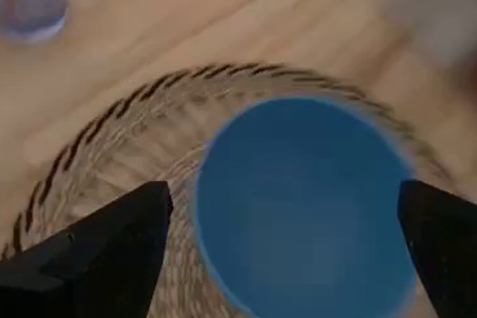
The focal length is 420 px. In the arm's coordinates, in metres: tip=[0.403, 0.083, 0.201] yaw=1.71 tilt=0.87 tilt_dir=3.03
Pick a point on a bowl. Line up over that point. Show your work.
Bowl: at (301, 213)
Going straight down, the gripper lands at: (186, 292)
Error right in the picture ≈ 0.073 m
Error up in the picture ≈ 0.049 m
Picture right, in the arm's axes = (cos(yaw), sin(yaw)) = (cos(1.71), sin(1.71)) = (-0.139, 0.990)
Picture up, in the arm's axes = (-sin(yaw), cos(yaw)) = (-0.990, -0.139)
Move = error right * picture right + error up * picture up = 0.073 * (-0.139, 0.990) + 0.049 * (-0.990, -0.139) = (-0.059, 0.065) m
Goal = tip + move = (0.403, 0.083) + (-0.059, 0.065) = (0.344, 0.148) m
Distance to move = sqrt((-0.059)^2 + 0.065^2) = 0.088 m
Lined up before moving (within 0.02 m)? 0.088 >= 0.02, so no
